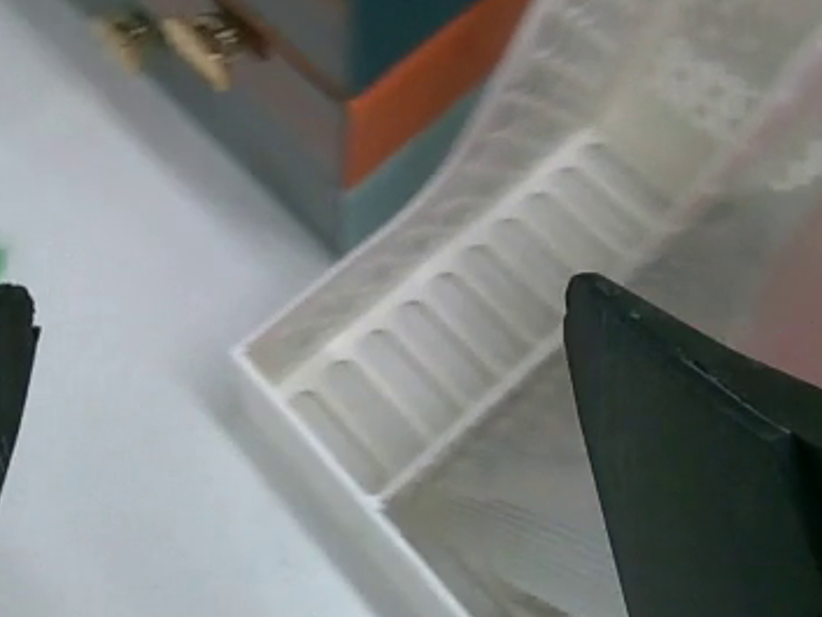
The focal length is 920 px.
Suppose the image is cut in two down the middle and only the right piece is saved. Is the brass handle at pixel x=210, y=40 in the saved piece?
a. no
b. yes
a
Would a small leftward shift of the gripper, as seen by the wrist camera, take it away from or toward the brass handle?
a. toward
b. away from
a
